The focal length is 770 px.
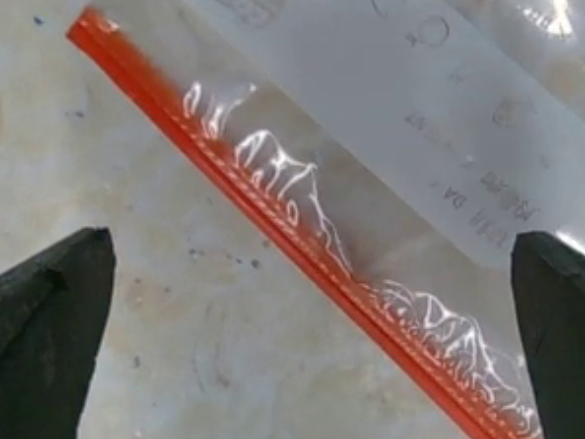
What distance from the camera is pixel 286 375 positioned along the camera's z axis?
0.251 m

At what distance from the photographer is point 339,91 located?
234 mm

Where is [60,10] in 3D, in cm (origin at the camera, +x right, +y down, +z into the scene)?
(-7.7, -6.9, 25.4)

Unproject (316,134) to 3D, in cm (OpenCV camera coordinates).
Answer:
(0.8, -2.6, 23.8)

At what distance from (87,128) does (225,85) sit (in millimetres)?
50

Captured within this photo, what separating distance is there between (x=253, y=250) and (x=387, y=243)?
4.3 cm

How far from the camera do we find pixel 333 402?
9.78 inches

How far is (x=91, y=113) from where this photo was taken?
0.256m

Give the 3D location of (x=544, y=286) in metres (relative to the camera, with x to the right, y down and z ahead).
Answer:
(0.042, 0.011, 0.128)

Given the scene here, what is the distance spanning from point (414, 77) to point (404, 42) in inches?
0.43

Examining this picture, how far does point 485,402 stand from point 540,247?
11.6 cm

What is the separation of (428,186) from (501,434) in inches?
3.06

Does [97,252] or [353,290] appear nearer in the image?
[97,252]

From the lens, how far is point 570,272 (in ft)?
0.386

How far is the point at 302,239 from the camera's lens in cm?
24.3

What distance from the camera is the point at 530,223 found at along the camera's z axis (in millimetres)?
225

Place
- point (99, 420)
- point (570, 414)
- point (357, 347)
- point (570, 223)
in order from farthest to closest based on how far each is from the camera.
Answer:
point (99, 420), point (357, 347), point (570, 223), point (570, 414)

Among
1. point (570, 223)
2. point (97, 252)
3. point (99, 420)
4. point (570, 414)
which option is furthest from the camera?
point (99, 420)

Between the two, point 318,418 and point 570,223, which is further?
point 318,418

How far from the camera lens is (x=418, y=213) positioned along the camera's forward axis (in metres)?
0.233

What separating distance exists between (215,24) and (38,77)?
0.213 ft

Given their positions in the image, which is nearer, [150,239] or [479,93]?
[479,93]

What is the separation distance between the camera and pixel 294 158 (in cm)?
24.0
